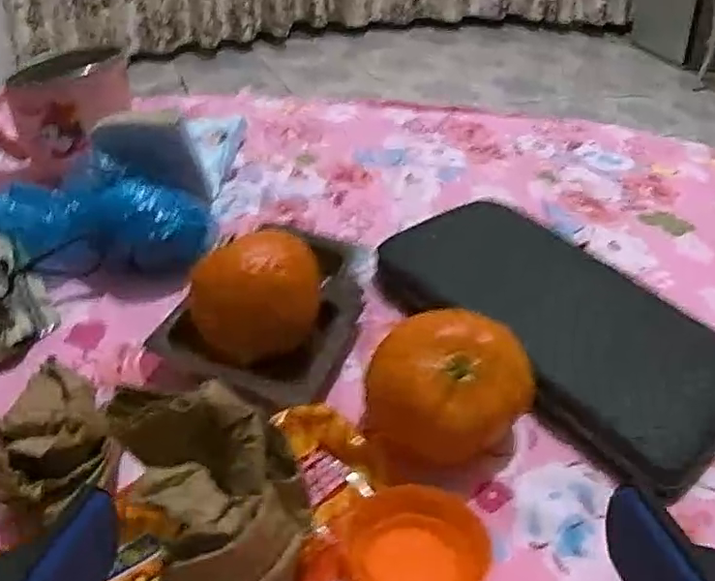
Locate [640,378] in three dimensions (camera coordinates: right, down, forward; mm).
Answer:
(99, 30, 191)

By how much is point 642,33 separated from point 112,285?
2944mm

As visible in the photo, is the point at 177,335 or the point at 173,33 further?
the point at 173,33

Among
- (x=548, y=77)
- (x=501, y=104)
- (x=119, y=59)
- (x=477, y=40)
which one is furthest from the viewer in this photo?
(x=477, y=40)

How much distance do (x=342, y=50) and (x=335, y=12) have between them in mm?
263

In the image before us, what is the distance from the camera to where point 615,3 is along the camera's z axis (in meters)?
2.51

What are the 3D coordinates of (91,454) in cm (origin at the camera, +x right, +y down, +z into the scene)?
(-7.9, 4.8, 15.9)

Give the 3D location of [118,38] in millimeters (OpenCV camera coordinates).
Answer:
(-899, -956, 1978)

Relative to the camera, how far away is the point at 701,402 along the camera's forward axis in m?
0.18

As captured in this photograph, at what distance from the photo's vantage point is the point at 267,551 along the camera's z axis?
0.13 m

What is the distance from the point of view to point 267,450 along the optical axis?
0.470 ft

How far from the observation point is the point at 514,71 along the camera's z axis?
200.6 cm

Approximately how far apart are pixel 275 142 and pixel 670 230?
23.7 cm

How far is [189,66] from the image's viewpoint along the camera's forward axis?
203.6cm

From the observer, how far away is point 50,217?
24.2cm

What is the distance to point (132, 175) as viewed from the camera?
251 millimetres

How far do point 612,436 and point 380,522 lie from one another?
80 mm

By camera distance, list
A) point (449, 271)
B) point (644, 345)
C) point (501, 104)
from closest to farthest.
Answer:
point (644, 345), point (449, 271), point (501, 104)

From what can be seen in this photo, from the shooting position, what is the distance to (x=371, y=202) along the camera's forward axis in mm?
298

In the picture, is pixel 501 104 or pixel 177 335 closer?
pixel 177 335

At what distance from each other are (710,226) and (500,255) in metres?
0.15

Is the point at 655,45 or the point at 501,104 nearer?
the point at 501,104

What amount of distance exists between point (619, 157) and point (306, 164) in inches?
7.93
